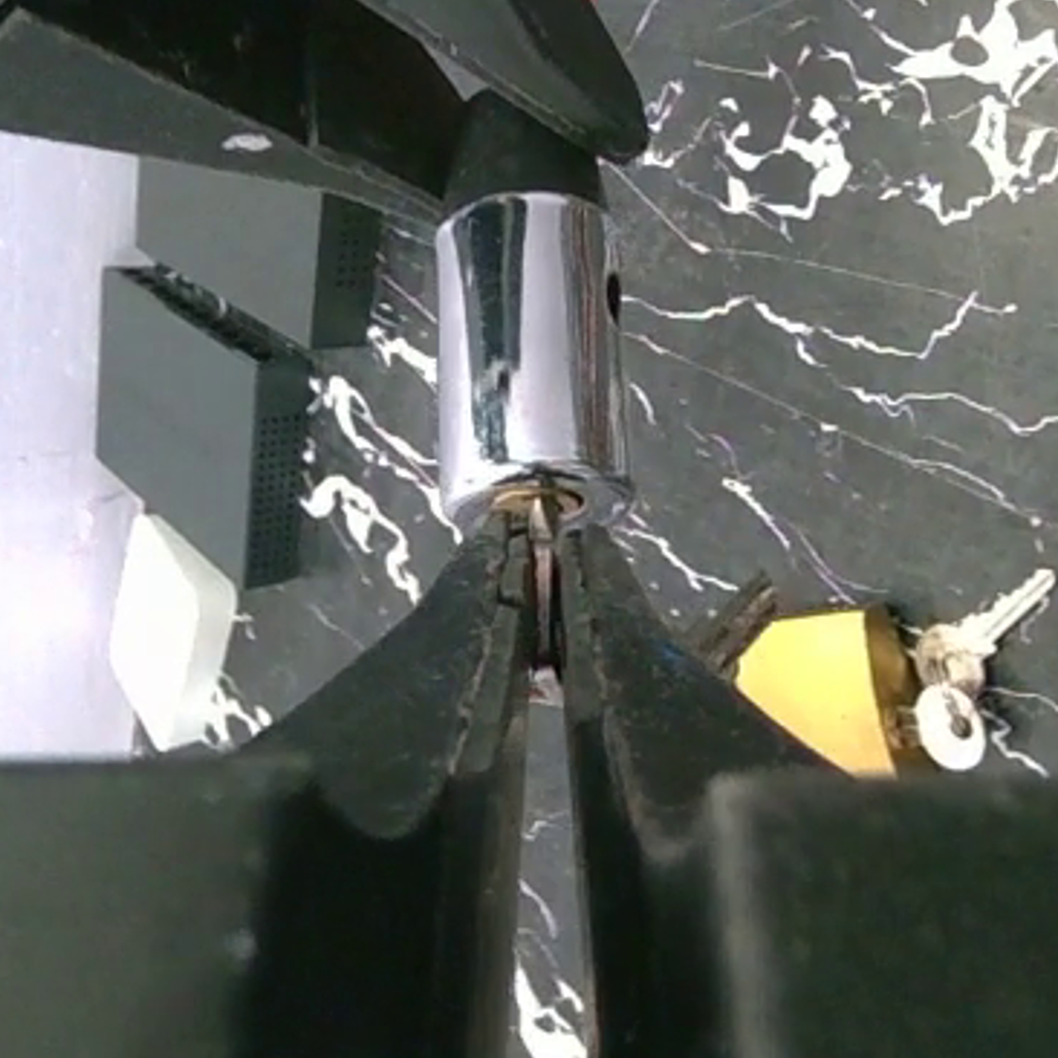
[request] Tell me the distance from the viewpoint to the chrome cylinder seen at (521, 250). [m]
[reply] 0.157 metres
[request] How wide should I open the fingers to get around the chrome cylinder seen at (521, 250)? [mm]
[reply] 22 millimetres
